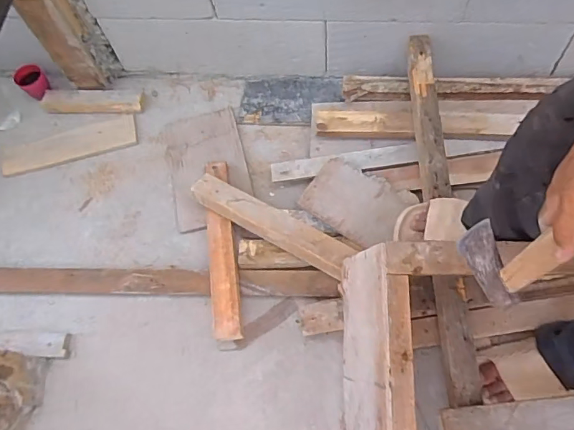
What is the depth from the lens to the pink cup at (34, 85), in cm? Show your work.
Edges: (17, 68), (46, 93)
Actual size parallel to the image plane ≈ 11.3 cm
Size in the image = √((46 − 17)² + (93 − 68)²) = 38 px
Focal length ≈ 450 px
Depth = focal length × actual size ÷ size in the image = 450 × 11.3 ÷ 38 = 133.8 cm
